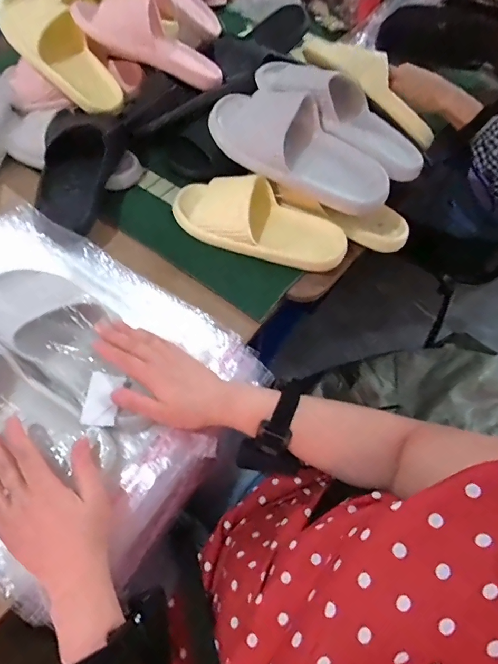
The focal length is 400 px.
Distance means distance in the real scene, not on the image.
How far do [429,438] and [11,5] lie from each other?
902 mm

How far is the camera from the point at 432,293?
1519 millimetres

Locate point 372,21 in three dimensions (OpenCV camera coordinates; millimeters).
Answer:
(327, -826, 1062)

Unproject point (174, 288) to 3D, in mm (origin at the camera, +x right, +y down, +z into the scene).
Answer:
(-109, -63, 586)

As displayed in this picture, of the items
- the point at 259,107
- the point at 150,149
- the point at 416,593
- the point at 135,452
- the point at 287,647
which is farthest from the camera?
the point at 150,149

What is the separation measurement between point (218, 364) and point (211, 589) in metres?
0.249

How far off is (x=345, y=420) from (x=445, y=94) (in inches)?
22.86

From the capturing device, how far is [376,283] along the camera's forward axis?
1.546 m

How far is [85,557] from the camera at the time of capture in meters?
0.363

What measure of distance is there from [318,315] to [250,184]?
0.939 metres

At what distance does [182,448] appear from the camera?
0.455m

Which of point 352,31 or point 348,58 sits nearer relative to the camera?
point 348,58

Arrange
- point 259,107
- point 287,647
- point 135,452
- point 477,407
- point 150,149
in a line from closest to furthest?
point 287,647, point 135,452, point 259,107, point 150,149, point 477,407

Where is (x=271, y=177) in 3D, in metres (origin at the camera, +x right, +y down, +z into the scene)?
(0.033, -0.222, 0.578)

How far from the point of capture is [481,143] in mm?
682

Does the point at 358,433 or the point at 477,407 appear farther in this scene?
the point at 477,407

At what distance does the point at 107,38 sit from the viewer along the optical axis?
2.032 ft

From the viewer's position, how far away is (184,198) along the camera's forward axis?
0.618m

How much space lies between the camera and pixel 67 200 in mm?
592

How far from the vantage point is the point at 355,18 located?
1.076 meters

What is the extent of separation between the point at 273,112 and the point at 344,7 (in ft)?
2.744

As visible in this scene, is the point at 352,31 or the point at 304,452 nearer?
the point at 304,452

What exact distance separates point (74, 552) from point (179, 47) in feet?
2.518
